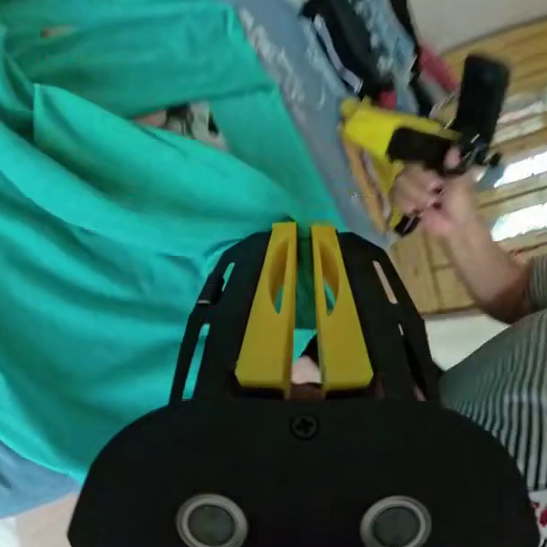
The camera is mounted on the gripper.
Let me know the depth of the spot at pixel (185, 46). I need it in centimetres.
31.3 centimetres.

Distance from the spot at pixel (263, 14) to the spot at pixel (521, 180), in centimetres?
204.1 centimetres.

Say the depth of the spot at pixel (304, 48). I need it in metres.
0.664 metres.

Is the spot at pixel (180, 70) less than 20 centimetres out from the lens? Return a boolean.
False

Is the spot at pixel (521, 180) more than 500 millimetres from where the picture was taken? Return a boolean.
True

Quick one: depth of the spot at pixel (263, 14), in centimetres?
51.6 centimetres.

